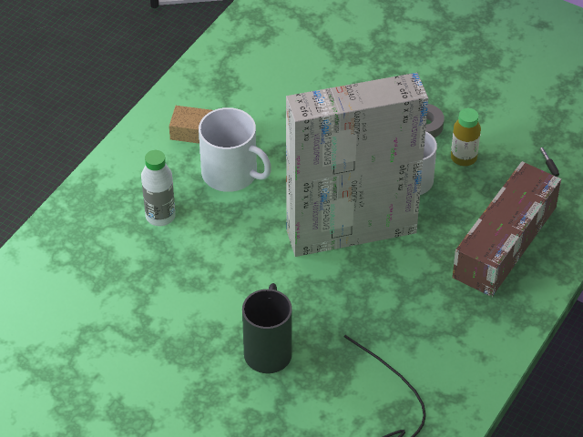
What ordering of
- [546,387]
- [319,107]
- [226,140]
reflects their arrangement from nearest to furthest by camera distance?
[319,107] → [226,140] → [546,387]

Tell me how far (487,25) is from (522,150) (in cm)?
29.6

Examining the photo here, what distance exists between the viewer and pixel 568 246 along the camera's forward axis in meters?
2.487

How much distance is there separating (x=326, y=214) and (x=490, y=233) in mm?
243

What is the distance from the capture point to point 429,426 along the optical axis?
7.468 feet

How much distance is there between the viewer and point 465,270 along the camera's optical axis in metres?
2.416

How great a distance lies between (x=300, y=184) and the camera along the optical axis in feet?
7.714

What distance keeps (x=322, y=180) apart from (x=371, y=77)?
0.417 meters

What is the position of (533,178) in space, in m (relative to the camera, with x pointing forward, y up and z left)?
(2.486, 0.060, -0.367)

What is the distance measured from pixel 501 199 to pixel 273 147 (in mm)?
390

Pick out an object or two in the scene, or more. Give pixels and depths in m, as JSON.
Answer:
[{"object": "mug", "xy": [267, 330], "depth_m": 2.256}, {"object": "box", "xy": [506, 228], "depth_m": 2.421}]

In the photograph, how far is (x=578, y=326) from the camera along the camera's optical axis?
10.943 feet

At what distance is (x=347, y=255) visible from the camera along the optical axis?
2476mm

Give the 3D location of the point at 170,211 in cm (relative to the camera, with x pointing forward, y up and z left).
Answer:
(250.2, 1.0, 18.4)

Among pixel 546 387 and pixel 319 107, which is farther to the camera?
pixel 546 387

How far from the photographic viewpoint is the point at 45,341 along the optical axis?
2372 millimetres

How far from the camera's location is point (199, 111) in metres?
2.627

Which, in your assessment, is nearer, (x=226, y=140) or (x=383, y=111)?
(x=383, y=111)
